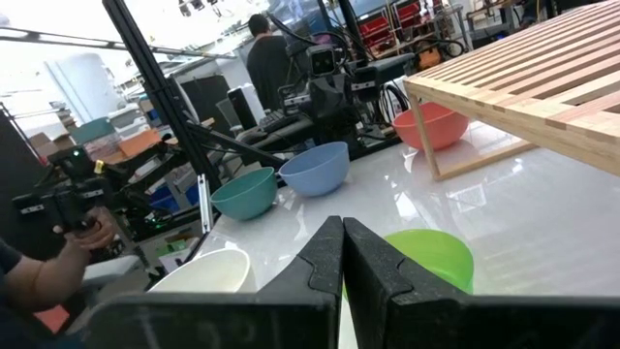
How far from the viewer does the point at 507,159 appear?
19.66 inches

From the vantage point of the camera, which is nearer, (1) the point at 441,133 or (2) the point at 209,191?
(1) the point at 441,133

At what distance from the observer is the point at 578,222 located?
1.045 feet

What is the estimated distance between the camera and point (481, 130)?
0.650m

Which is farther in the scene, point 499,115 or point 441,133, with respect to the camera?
point 441,133

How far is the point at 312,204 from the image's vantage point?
640mm

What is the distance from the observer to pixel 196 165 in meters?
0.790

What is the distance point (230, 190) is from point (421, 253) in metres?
0.524

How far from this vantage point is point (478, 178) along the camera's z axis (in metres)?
0.477

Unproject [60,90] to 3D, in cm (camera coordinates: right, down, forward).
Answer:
(-281.9, -96.1, 349.8)

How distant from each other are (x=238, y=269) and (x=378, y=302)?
37.7cm

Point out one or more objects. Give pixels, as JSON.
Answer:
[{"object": "person", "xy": [263, 52]}]

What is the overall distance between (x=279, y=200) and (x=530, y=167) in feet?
1.594

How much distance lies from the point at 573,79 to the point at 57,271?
0.773 m

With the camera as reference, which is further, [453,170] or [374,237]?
[453,170]

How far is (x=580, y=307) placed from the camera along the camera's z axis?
3.4 cm

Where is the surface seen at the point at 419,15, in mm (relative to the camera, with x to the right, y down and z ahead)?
(1318, -1946, 3797)

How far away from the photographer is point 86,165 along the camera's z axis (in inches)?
22.93
